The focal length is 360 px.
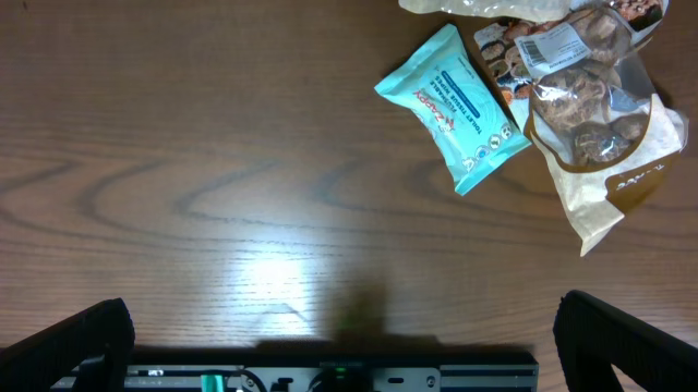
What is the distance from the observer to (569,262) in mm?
358

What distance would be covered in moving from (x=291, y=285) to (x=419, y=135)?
19.8 cm

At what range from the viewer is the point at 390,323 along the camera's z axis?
372 mm

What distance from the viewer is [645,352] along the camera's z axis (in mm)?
63

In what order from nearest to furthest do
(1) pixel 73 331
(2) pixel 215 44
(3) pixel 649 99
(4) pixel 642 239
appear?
(1) pixel 73 331, (3) pixel 649 99, (2) pixel 215 44, (4) pixel 642 239

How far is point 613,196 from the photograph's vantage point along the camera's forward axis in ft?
0.956

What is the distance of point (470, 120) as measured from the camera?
11.71 inches

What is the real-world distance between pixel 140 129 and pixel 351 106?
203mm

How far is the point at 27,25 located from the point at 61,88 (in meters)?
0.059

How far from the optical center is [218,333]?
1.229ft

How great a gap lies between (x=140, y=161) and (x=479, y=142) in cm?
31.7

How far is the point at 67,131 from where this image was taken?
33.7 centimetres

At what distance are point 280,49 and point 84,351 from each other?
30.0 centimetres

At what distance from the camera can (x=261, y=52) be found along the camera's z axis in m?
0.324

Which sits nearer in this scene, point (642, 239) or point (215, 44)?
point (215, 44)

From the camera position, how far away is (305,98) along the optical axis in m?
0.331

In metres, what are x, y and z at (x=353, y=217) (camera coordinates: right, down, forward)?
(0.008, 0.023, 0.351)

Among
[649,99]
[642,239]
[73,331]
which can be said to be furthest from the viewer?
[642,239]

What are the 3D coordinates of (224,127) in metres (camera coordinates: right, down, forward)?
(-0.116, -0.063, 0.336)

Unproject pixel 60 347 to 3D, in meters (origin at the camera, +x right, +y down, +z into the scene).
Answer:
(-0.055, 0.030, 0.067)

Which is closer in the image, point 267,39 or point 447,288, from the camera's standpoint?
point 267,39

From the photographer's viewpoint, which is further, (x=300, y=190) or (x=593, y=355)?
(x=300, y=190)

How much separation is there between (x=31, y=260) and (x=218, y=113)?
0.252 meters
